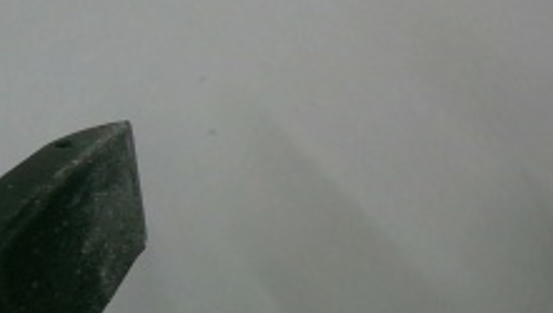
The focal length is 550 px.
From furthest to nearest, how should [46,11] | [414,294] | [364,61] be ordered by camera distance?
[46,11] > [364,61] > [414,294]

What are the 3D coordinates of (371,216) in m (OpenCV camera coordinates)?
(0.021, 0.013, 0.120)

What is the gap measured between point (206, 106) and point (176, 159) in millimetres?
15

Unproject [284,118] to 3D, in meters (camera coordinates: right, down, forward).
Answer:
(0.002, -0.009, 0.132)

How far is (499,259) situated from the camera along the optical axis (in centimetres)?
11.1

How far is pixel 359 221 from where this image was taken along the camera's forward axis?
0.120m

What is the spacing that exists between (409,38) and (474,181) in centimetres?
4.0

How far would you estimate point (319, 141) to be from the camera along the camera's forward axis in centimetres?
12.8

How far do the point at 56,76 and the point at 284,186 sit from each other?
2.66 inches

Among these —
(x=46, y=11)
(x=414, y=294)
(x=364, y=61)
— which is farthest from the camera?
(x=46, y=11)

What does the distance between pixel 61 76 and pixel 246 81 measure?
48 mm

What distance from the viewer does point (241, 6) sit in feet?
0.477

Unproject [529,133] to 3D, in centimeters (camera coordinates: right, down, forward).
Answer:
(5.8, -0.5, 11.8)

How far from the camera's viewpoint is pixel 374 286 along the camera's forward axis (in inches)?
4.52

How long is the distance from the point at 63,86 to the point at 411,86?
0.288ft

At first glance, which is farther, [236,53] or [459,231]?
[236,53]

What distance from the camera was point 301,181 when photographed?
12.6 cm

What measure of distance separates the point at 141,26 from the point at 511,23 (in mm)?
97

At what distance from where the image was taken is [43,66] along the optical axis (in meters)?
0.150

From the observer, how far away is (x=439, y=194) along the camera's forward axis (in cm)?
11.8

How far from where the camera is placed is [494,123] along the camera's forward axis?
0.121 m

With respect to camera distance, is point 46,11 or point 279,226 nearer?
point 279,226
